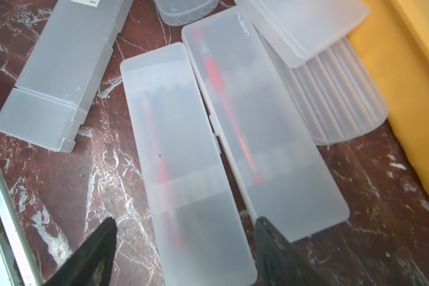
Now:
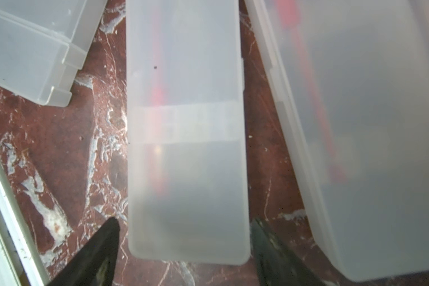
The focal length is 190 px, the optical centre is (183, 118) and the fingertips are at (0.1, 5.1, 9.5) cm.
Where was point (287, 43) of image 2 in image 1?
[218, 100]
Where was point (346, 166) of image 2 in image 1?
[263, 172]
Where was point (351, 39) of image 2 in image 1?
[254, 94]
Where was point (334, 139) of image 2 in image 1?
[253, 156]
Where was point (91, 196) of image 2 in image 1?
[89, 221]
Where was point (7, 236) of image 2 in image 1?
[13, 269]
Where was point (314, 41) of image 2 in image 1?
[234, 97]
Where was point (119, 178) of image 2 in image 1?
[112, 203]
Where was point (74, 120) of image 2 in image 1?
[76, 161]
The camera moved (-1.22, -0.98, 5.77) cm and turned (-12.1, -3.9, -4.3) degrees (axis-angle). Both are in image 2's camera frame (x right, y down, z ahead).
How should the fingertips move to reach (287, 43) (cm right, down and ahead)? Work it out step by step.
In image 1: (218, 100)
Lens distortion: small
Corrected for the turn = (218, 100) rotated by (12.1, 3.9, 4.3) degrees = (236, 61)
Shift in x = 236 - 287 = -51 px
Pixels from centre = 236 - 183 = 53 px
Depth = (focal length · move right - pixels from centre · move ahead) / shift = (190 · (-1.22) - 53 · 5.77) / (-51) = (-231.8 - 305.81) / (-51) = -537.61 / (-51) = 10.5 cm
Right of the camera ≈ 5.7 cm
Down from the camera ≈ -3.9 cm
Offset = (right, down, depth) - fingertips = (5.7, -3.9, 10.5) - (0.1, 5.1, 9.5) = (5.6, -9.0, 1.0) cm
Between the fingers? no
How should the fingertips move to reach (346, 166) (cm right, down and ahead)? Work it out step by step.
In image 1: (263, 172)
Lens distortion: small
Corrected for the turn = (263, 172) rotated by (12.1, 3.9, 4.3) degrees = (272, 138)
Shift in x = 272 - 346 = -74 px
Pixels from centre = 272 - 183 = 89 px
Depth = (focal length · move right - pixels from centre · move ahead) / shift = (190 · (-1.22) - 89 · 5.77) / (-74) = (-231.8 - 513.53) / (-74) = -745.33 / (-74) = 10.1 cm
Right of the camera ≈ 8.7 cm
Down from the camera ≈ 2.4 cm
Offset = (right, down, depth) - fingertips = (8.7, 2.4, 10.1) - (0.1, 5.1, 9.5) = (8.6, -2.7, 0.6) cm
Between the fingers? no
